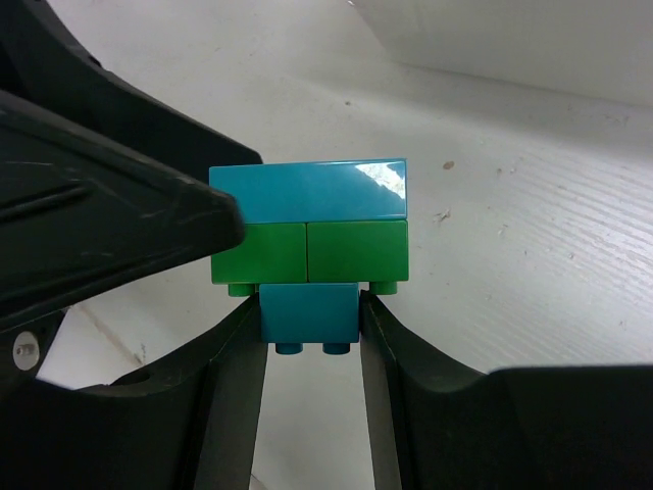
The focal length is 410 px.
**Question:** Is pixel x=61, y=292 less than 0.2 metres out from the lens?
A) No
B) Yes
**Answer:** B

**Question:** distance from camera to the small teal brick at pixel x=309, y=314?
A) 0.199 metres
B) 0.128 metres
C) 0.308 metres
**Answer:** B

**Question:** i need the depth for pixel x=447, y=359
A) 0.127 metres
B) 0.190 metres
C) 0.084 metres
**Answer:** C

